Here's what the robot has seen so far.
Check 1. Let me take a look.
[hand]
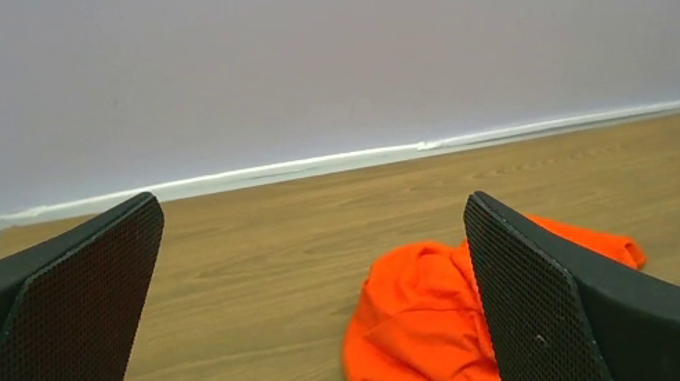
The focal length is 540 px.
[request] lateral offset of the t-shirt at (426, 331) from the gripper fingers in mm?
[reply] right: 86 mm
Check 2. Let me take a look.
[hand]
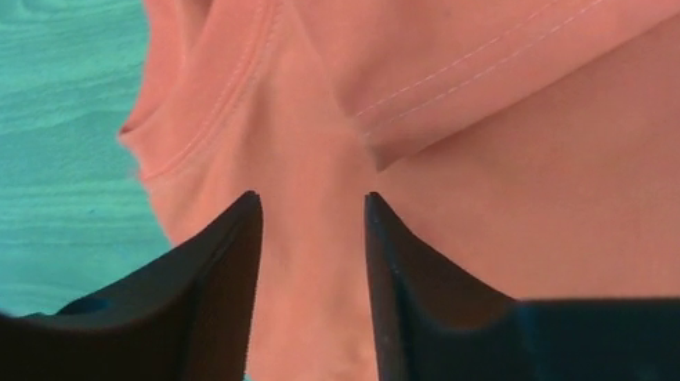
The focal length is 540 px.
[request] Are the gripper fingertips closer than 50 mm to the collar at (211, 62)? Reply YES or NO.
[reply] NO
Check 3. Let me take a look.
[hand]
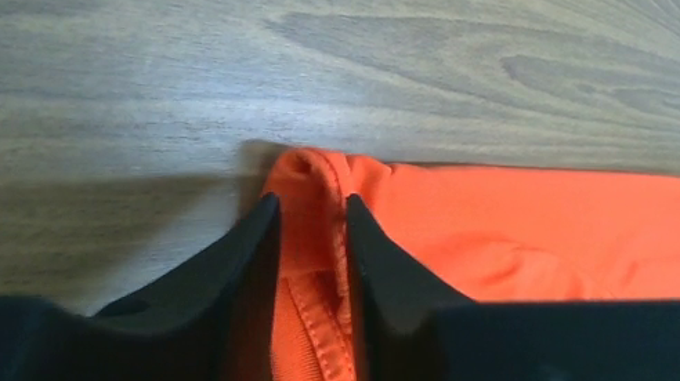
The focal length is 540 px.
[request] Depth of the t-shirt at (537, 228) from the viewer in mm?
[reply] 261 mm
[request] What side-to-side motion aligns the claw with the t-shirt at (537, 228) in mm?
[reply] right: 105 mm
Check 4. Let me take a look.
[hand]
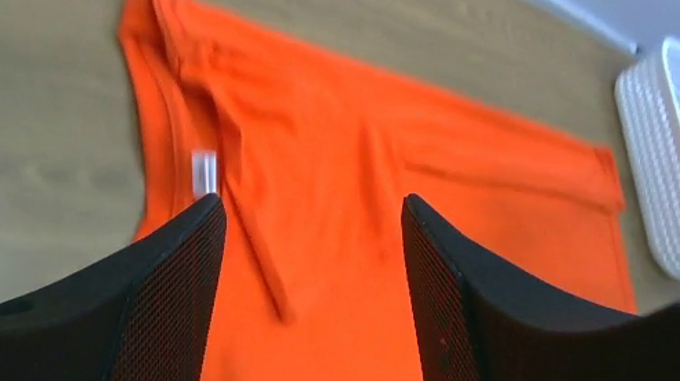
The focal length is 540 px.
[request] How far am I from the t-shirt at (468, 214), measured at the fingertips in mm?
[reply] 377 mm
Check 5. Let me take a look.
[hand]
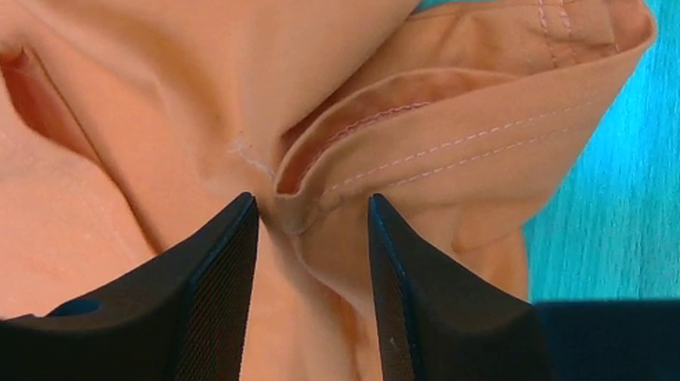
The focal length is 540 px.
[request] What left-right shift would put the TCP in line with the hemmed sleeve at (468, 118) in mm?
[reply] right: 43 mm
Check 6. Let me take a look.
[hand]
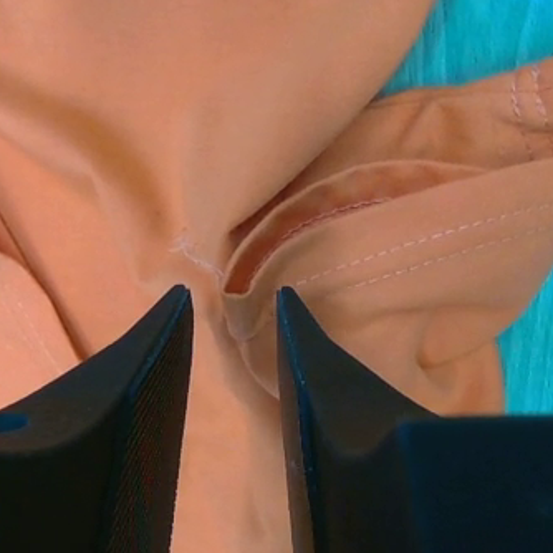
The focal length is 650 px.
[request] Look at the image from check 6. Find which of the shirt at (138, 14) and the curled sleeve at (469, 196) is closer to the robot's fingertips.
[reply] the curled sleeve
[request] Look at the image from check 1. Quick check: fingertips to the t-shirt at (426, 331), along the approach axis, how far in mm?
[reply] 81 mm
